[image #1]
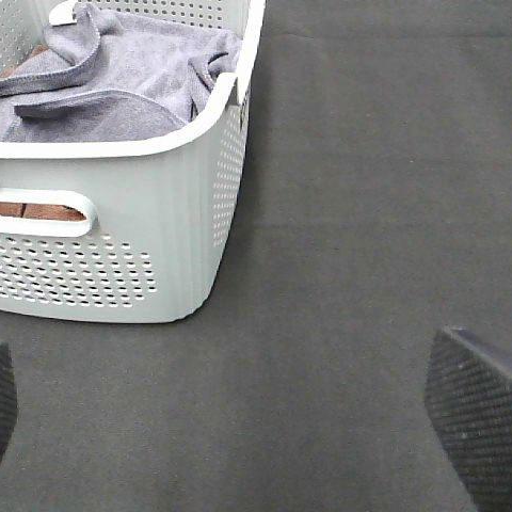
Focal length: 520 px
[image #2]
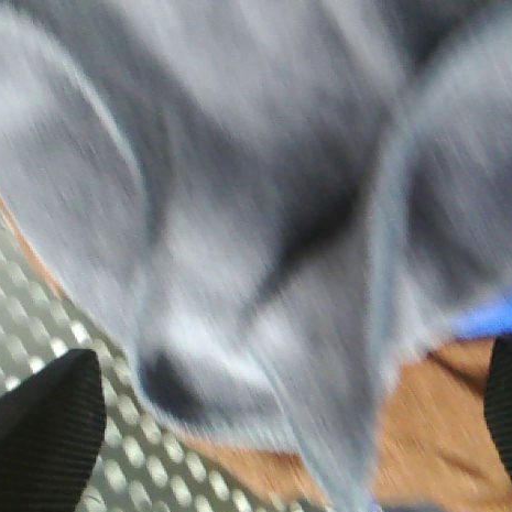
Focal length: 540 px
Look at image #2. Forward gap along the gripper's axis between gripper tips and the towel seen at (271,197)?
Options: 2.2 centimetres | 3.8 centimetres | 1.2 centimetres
3.8 centimetres
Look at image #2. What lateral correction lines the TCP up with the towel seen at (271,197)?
Left: 0.5 centimetres.
